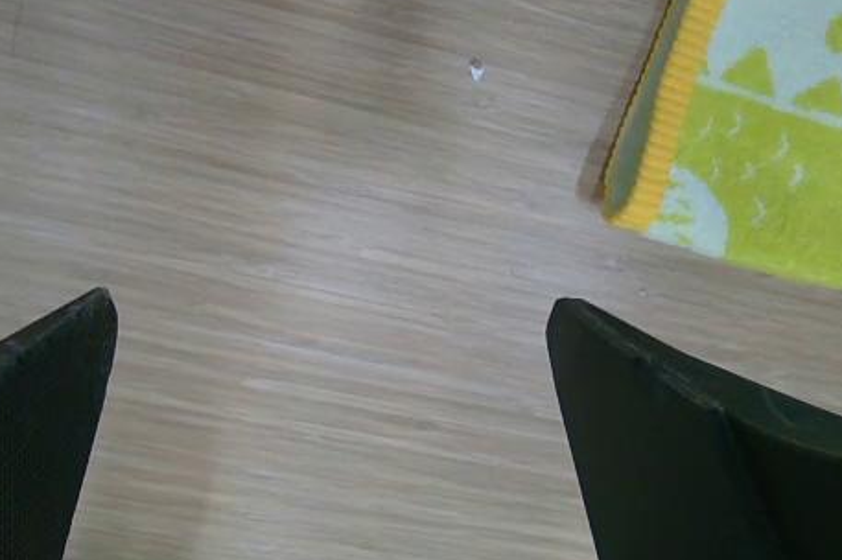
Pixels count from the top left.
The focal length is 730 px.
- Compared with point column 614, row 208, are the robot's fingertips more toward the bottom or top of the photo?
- bottom
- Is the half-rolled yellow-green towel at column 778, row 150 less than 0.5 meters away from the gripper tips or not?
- yes
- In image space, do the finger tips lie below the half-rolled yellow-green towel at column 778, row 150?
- yes
